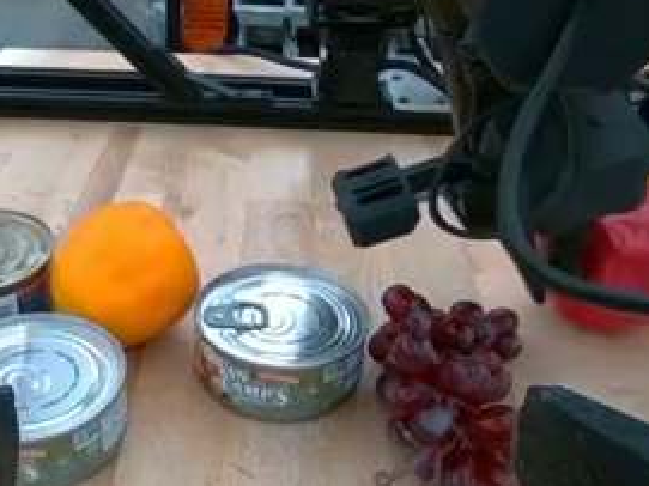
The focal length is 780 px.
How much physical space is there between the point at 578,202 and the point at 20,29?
10.114 ft

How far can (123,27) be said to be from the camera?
0.61 meters

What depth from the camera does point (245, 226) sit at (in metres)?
0.52

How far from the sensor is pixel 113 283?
36.1cm

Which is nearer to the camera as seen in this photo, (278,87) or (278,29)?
(278,87)

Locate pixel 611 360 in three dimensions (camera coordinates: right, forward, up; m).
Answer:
(0.146, 0.430, -0.062)

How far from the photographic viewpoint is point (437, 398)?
0.34 metres

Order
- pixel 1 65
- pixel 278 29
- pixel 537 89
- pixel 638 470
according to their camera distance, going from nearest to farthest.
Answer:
pixel 638 470
pixel 537 89
pixel 1 65
pixel 278 29

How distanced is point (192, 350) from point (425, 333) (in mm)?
119

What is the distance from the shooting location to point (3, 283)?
1.194 feet

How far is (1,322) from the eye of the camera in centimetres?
35.0

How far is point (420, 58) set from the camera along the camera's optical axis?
2.195 feet

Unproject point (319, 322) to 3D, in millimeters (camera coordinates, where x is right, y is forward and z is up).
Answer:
(-4, 375, -38)

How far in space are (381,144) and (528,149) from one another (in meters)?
0.34

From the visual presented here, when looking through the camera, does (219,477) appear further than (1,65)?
No

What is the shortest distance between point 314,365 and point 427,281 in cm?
14.9

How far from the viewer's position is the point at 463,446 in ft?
1.09

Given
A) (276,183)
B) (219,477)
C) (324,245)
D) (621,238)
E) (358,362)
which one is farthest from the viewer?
(276,183)

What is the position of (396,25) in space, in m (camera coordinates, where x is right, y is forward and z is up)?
(0.053, 0.636, 0.171)

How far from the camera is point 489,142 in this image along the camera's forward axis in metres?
0.35

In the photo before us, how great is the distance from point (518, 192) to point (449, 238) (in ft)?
0.73

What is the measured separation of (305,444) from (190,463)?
53 millimetres
